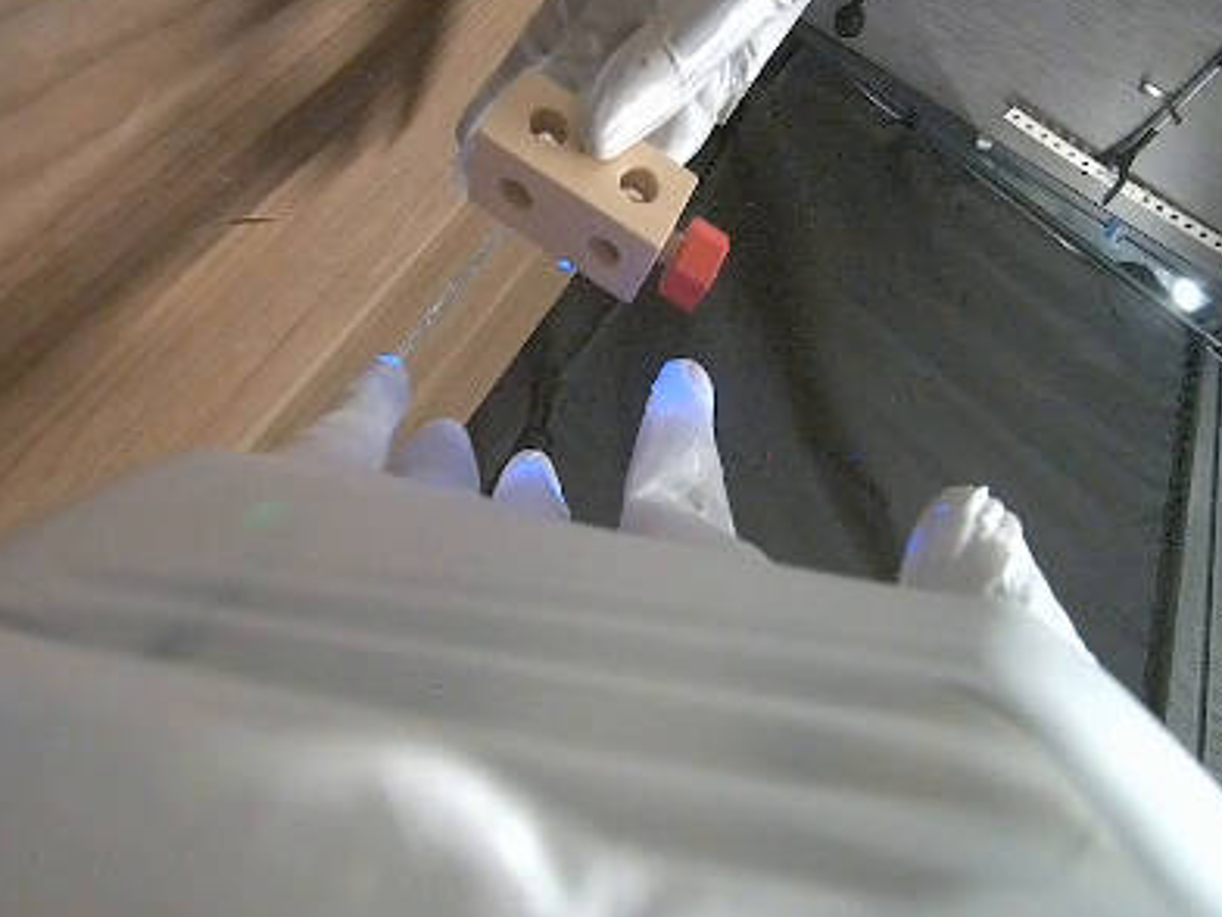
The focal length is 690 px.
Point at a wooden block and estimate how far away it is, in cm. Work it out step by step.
Location: (587, 207)
Edges: (485, 123), (667, 243)
Size in the image = √((667 − 485)² + (243 − 123)²) = 218 px
Physical size ≈ 6.7 cm
Distance = focal length × physical size / size in the image = 690 × 6.7 / 218 = 21.2 cm
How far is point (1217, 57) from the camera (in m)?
1.694
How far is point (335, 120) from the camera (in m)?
0.267
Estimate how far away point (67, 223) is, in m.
0.188
